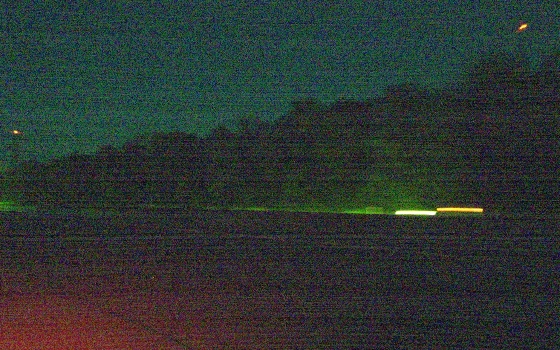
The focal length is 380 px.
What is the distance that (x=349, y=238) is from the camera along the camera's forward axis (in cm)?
1244

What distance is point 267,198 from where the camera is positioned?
160 feet

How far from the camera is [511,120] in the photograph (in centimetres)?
3182

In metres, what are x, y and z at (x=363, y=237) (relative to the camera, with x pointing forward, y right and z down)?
(12.19, 2.77, 2.02)

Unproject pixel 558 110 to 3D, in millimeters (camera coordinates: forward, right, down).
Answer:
(25998, 20079, -4566)

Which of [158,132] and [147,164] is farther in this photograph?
[147,164]

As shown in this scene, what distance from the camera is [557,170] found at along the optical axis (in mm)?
30350

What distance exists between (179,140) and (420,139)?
169ft

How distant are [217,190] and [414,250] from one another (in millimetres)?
47650

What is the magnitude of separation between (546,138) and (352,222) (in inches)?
899

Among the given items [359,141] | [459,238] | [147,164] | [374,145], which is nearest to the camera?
[459,238]

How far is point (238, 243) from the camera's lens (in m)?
11.4

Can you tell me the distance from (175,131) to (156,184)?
12713mm

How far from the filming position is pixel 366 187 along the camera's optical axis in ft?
119

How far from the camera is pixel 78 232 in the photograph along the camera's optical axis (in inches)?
656

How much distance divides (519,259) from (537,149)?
74.2 ft

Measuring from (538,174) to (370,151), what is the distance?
1542 cm

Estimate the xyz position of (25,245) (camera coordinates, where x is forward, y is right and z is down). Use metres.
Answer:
(12.32, -7.97, 2.17)

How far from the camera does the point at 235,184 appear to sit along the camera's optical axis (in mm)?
52998

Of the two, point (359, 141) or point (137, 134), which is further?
point (137, 134)

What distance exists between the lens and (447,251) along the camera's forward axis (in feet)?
29.2

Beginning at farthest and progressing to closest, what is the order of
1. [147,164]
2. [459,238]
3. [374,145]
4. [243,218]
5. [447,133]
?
[147,164] → [374,145] → [447,133] → [243,218] → [459,238]
